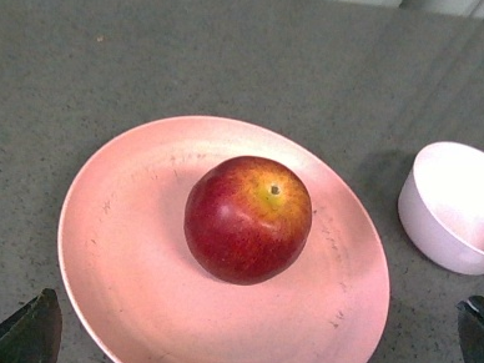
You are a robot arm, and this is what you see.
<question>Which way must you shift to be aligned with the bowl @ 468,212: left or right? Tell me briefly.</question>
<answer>For alignment with the bowl @ 468,212, the direction of travel is right.</answer>
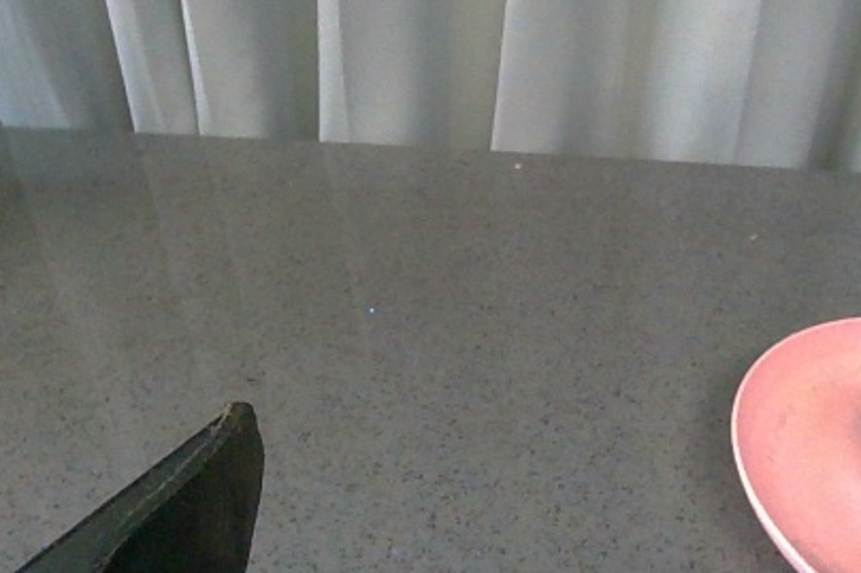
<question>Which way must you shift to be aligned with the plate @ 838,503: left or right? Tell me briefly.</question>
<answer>For alignment with the plate @ 838,503, the direction of travel is right.</answer>
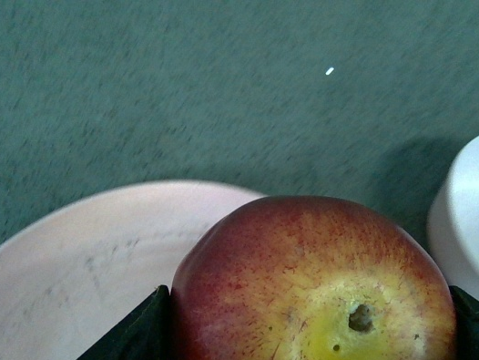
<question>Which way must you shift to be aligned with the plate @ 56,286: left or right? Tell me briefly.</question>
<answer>For alignment with the plate @ 56,286, the direction of travel is left.</answer>
